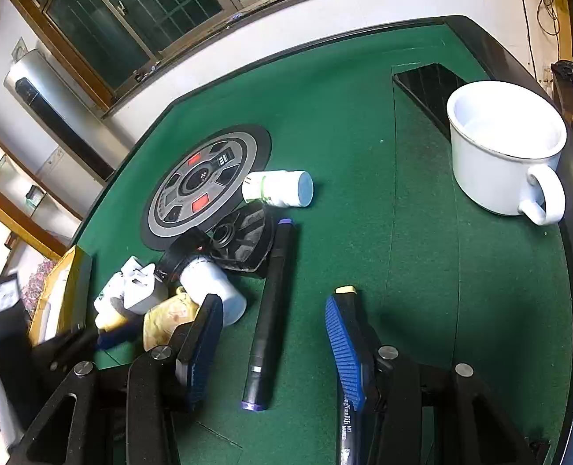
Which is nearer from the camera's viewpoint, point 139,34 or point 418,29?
point 418,29

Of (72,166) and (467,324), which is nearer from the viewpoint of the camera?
(467,324)

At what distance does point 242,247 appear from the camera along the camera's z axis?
0.724 feet

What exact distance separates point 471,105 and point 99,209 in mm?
714

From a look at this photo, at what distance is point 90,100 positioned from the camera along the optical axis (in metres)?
1.529

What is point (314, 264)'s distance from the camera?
0.202 meters

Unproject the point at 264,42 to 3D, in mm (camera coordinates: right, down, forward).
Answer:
(-97, -966, 1145)

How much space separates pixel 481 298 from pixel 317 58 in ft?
1.602

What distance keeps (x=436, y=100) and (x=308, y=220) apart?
0.187m

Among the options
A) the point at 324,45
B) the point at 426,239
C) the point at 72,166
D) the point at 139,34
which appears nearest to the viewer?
the point at 426,239

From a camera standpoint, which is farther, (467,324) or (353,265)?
(353,265)

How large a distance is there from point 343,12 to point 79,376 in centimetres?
141.2

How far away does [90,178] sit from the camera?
1797 millimetres

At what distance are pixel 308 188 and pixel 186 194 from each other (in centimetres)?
19.7

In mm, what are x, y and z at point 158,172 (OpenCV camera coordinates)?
(-238, -113, 465)

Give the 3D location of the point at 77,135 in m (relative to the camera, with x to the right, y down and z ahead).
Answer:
(-1.421, -0.680, 1.388)

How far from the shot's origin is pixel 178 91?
57.71 inches

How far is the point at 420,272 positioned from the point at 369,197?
75 millimetres

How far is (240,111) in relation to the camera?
17.23 inches

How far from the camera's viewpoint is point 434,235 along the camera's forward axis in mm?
164

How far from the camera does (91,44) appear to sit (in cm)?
126.8

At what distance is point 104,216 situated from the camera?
502 mm

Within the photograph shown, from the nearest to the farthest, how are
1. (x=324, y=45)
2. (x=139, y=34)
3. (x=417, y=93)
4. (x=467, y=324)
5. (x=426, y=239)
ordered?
(x=467, y=324), (x=426, y=239), (x=417, y=93), (x=324, y=45), (x=139, y=34)
